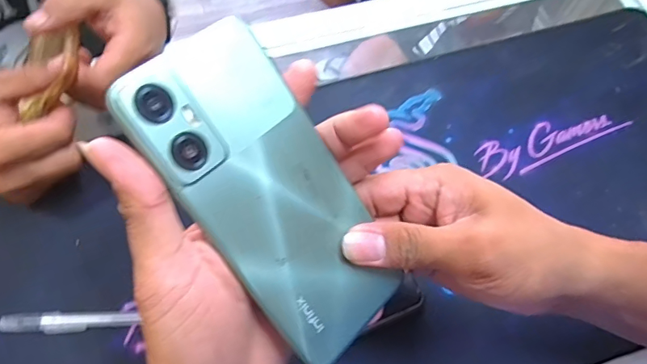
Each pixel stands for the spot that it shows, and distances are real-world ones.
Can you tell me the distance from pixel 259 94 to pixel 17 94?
216 millimetres

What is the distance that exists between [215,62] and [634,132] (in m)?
0.400

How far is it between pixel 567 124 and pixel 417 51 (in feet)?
2.519

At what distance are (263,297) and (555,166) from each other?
0.313m

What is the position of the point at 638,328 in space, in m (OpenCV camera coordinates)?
(0.181, 0.084, 0.274)

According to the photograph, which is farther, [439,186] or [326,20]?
[326,20]

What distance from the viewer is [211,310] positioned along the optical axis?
0.197 m

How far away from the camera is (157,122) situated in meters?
0.194

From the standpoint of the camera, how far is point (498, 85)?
44.9cm

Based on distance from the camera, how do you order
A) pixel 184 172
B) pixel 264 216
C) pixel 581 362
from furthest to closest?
pixel 581 362
pixel 264 216
pixel 184 172

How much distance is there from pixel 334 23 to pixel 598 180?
31.7cm

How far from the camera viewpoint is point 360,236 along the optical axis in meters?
0.237

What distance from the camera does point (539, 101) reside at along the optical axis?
446 mm

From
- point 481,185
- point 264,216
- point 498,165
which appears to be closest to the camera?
point 264,216

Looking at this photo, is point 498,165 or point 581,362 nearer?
point 581,362

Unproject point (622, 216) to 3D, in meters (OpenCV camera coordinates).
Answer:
(0.252, 0.029, 0.402)

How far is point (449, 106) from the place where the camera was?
43.6cm

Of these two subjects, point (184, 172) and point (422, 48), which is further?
point (422, 48)

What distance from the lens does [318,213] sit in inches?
9.26

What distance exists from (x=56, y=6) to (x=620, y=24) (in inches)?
20.68

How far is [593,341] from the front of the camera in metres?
0.328

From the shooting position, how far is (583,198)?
41.0 cm

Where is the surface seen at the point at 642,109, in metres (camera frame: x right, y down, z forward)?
(0.298, -0.068, 0.444)
